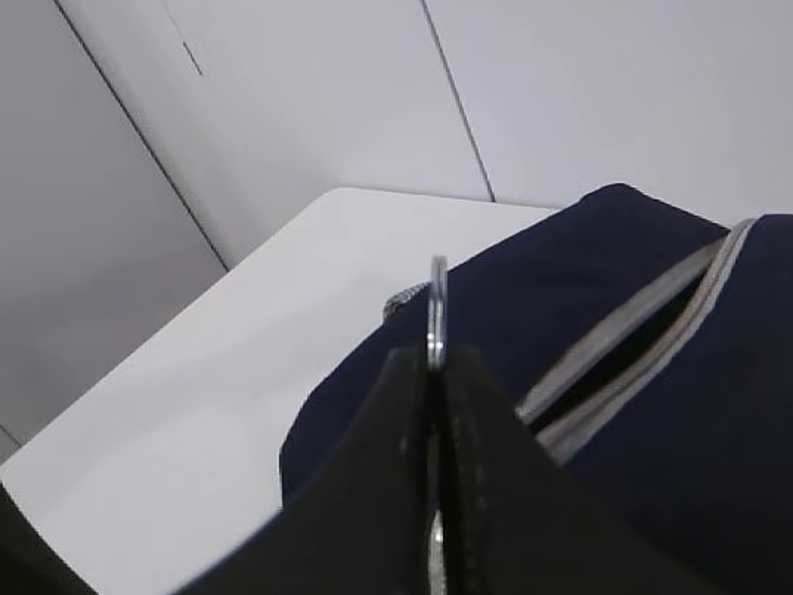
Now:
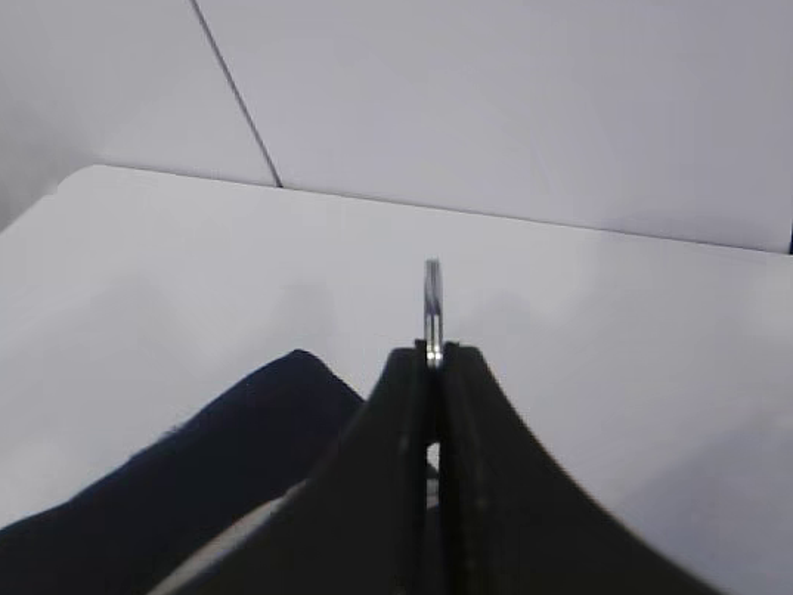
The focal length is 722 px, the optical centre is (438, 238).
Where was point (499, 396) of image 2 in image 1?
on the gripper
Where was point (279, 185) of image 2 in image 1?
[493, 200]
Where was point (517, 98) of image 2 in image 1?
[712, 108]
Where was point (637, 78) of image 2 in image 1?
out of view
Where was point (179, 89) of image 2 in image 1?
[416, 118]
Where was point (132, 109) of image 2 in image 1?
[375, 138]
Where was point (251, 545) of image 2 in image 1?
on the gripper
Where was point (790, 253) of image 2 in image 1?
out of view
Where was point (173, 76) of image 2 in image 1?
[412, 107]
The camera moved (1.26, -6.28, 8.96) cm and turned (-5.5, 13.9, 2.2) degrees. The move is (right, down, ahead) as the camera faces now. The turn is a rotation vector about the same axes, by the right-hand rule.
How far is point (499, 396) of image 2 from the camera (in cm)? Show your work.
In image 1: it moves with the camera, so can't triangulate
Depth ≈ 9.8 cm
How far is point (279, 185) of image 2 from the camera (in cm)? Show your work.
In image 1: (493, 200)
Lens distortion: small
With the camera's turn undone = (493, 200) rotated by (5.5, -13.9, -2.2) degrees = (313, 130)
Shift in y = 130 - 185 = -55 px
Pixels from centre = 130 - 238 = -108 px
Depth = (focal length · move down - pixels from centre · move ahead) / shift = (722 · (-6.28) - (-108) · 8.96) / (-55) = (-4534.16 - (-967.68)) / (-55) = -3566.48 / (-55) = 64.8 cm
